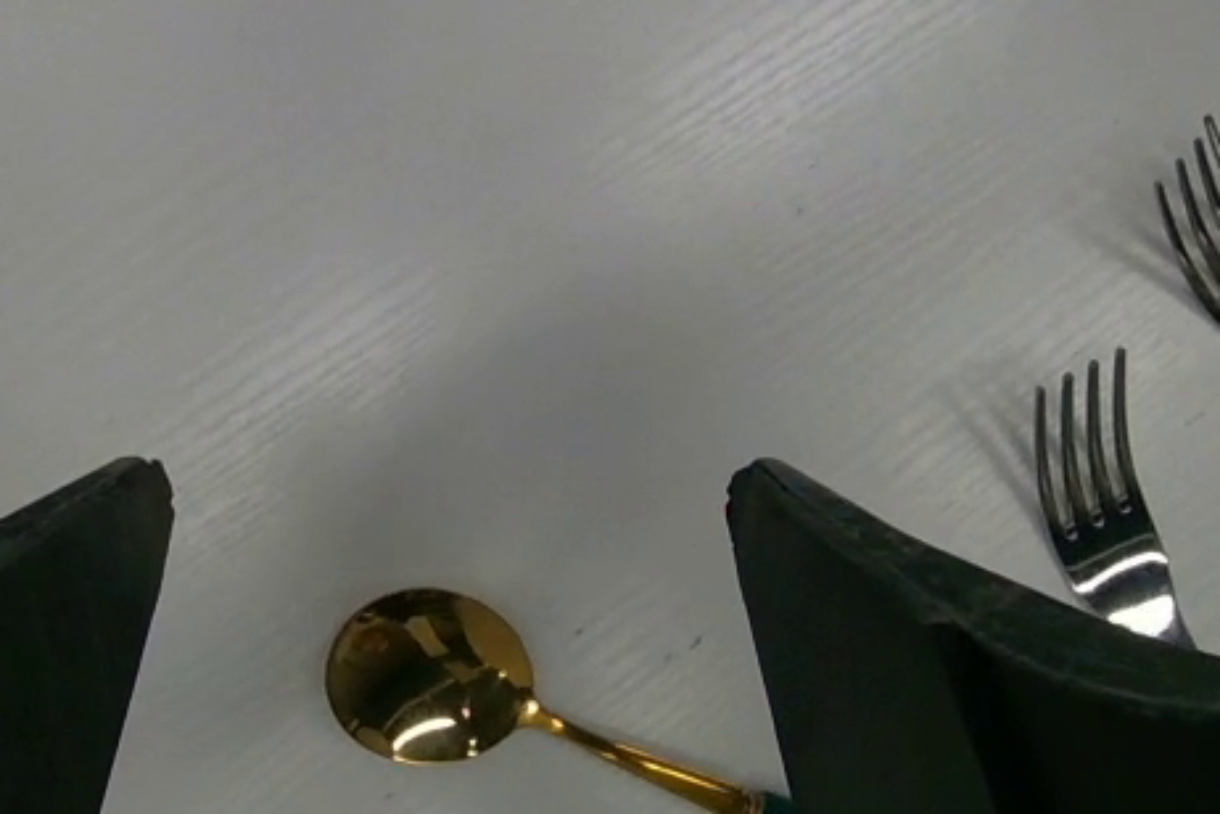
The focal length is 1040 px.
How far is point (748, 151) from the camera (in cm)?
23.7
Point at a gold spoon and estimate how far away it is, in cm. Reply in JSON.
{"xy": [429, 672], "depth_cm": 21.2}
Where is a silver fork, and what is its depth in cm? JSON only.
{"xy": [1107, 548], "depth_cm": 23.5}
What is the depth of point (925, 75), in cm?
23.8
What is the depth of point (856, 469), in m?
0.24
